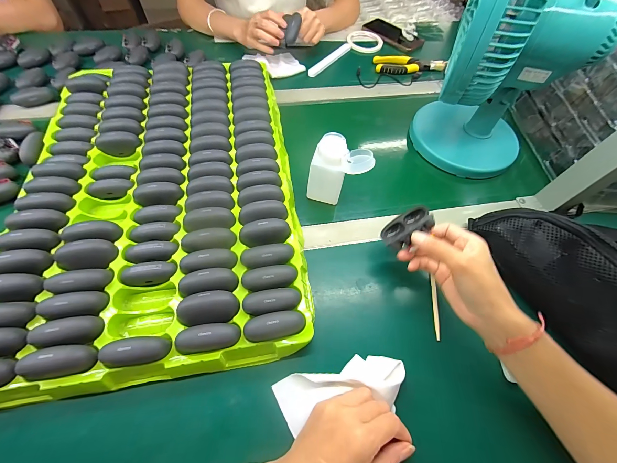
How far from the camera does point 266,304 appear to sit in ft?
1.001

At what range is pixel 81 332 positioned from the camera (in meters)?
0.292

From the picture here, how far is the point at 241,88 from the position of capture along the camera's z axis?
521 mm

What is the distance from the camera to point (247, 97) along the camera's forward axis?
1.683 ft

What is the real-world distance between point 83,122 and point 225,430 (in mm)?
534

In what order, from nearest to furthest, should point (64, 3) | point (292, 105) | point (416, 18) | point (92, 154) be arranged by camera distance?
point (92, 154) < point (292, 105) < point (416, 18) < point (64, 3)

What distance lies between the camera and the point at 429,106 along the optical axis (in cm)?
53.8

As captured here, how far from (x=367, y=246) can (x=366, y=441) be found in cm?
23.2

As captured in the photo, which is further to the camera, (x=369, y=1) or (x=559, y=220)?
(x=369, y=1)

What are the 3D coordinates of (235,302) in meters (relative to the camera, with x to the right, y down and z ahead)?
(-0.088, 0.085, 0.321)

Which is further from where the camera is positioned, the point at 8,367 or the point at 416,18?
the point at 416,18

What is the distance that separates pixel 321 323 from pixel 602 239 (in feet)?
1.142

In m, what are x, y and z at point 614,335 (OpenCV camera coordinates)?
(0.351, 0.120, 0.306)

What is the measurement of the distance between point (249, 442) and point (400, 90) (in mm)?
673

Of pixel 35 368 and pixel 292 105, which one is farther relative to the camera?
pixel 292 105

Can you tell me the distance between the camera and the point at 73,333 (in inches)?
11.35

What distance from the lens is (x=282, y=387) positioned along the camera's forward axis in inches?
11.90

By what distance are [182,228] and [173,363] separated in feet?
0.565

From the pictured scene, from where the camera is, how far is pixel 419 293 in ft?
1.194

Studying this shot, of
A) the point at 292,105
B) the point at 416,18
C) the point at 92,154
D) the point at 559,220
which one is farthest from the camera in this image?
the point at 416,18

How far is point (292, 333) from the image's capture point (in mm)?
306

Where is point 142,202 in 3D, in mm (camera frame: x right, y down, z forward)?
(-244, -43, 393)

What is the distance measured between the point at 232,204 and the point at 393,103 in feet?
1.317
